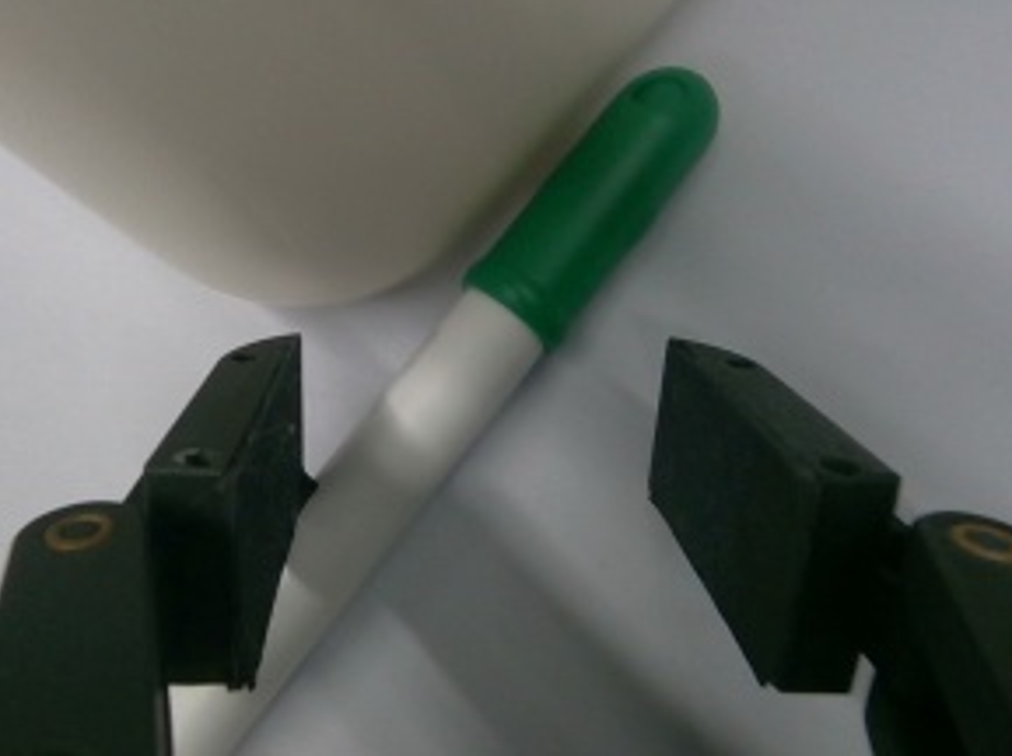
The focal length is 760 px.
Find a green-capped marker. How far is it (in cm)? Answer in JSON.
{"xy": [583, 222], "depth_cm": 10.9}
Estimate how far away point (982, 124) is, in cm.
11.4
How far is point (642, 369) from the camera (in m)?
0.113
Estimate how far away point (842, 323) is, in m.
0.109
